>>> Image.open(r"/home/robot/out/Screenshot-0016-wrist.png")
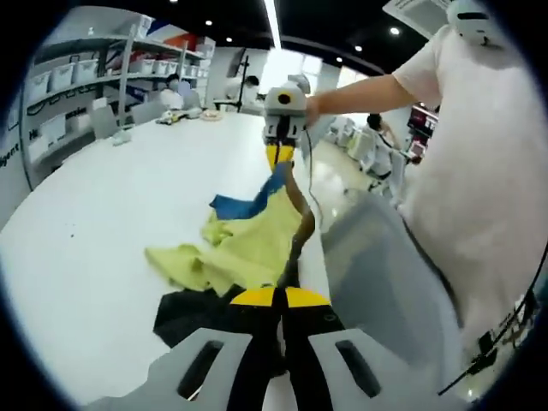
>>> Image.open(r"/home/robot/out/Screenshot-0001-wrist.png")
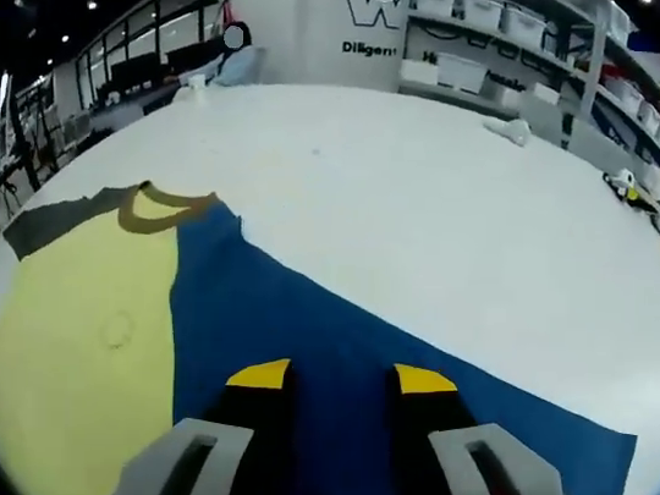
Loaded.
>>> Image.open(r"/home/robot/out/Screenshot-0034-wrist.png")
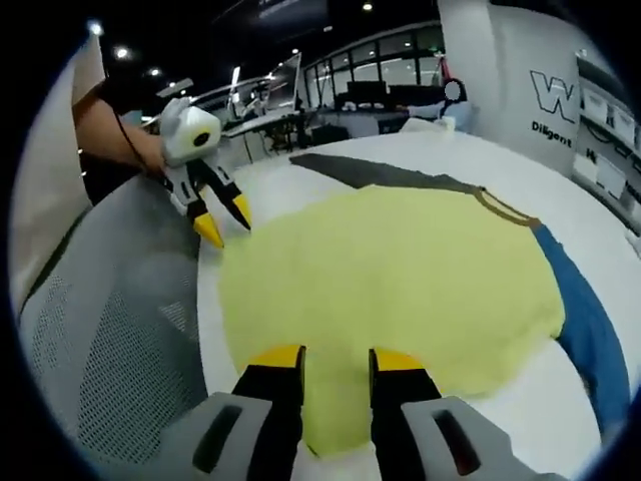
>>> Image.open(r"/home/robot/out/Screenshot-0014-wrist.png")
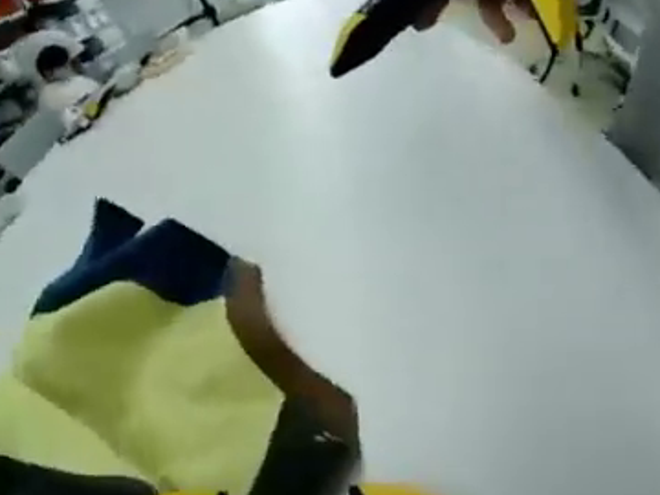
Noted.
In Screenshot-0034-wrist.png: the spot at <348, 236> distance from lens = 0.250 meters
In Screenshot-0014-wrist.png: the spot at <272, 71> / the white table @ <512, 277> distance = 0.534 meters
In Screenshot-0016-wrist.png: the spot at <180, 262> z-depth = 0.260 meters
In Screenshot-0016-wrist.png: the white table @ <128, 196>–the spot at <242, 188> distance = 0.344 meters
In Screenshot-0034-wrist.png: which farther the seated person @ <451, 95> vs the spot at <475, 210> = The seated person @ <451, 95>
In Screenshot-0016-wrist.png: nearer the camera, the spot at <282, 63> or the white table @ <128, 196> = The white table @ <128, 196>
